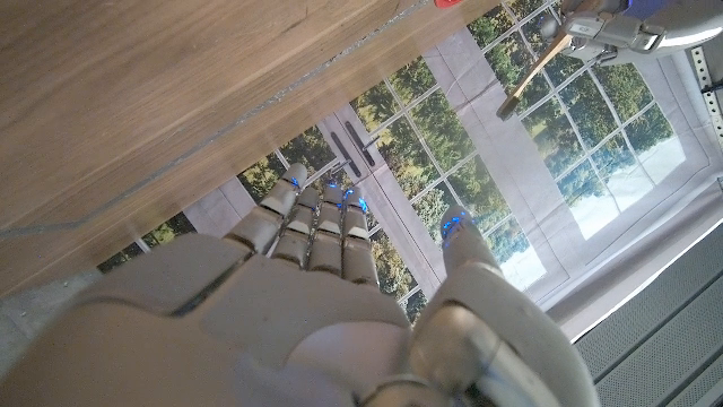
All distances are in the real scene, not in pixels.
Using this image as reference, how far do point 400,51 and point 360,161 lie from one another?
246 millimetres

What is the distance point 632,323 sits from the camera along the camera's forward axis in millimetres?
1183

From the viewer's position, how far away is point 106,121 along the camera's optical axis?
0.753ft

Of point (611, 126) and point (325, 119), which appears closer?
point (325, 119)

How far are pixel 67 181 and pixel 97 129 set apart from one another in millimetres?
89

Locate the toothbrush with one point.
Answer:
[537, 68]

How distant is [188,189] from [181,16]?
0.399 m

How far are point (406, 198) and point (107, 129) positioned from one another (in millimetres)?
572

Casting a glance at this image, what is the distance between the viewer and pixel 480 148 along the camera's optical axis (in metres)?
0.702

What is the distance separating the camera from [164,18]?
17.9cm

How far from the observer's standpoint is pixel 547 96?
716 millimetres

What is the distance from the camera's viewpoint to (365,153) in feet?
2.182

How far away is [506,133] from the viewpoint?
0.708m

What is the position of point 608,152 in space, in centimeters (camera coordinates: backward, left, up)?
(-74.2, -71.1, 16.3)

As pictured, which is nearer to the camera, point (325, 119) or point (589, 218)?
point (325, 119)

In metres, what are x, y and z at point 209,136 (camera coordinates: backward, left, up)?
(-0.366, 0.225, 0.101)

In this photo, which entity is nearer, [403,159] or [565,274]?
[403,159]

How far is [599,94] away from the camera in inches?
28.82
